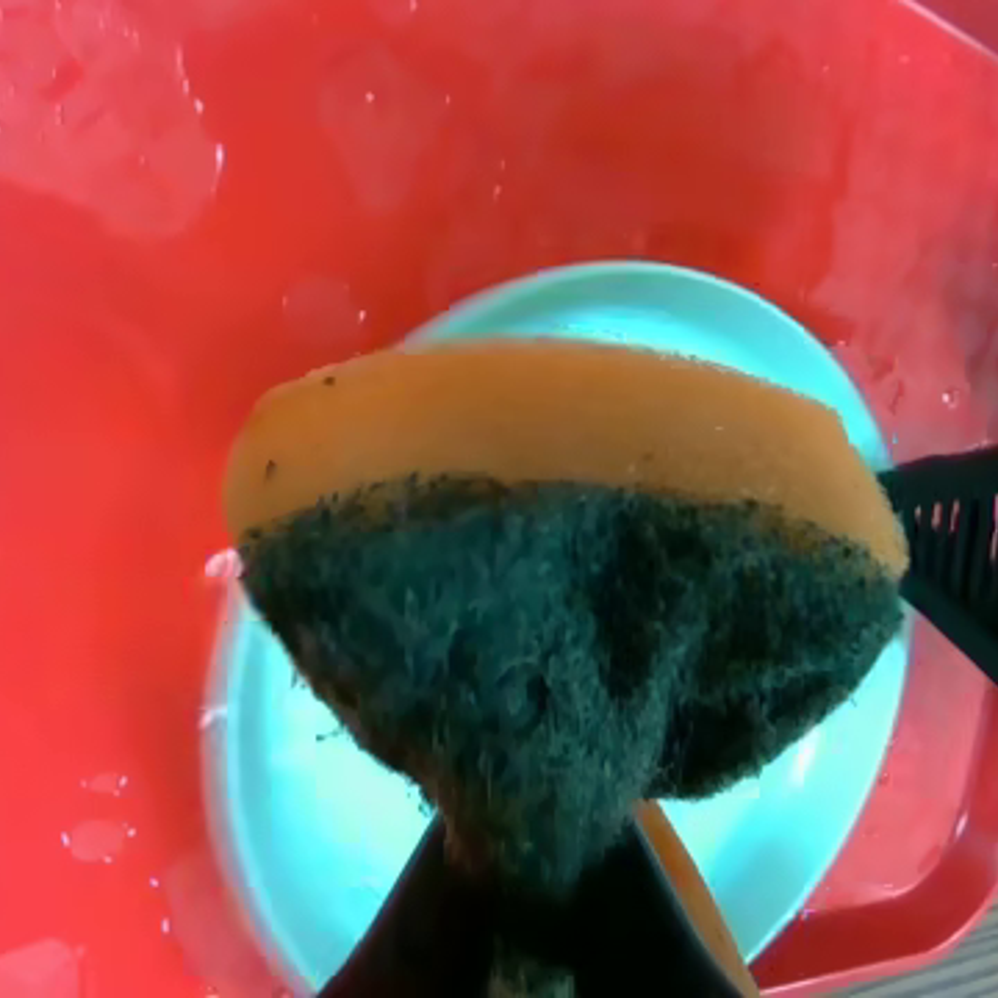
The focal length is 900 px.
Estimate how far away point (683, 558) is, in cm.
7.2
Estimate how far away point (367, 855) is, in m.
0.198
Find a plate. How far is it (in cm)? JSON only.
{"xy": [320, 816], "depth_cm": 19.1}
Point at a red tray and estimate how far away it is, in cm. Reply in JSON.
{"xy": [42, 217], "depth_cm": 15.4}
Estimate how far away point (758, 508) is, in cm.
7.3
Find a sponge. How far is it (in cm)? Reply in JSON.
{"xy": [566, 528], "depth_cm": 7.0}
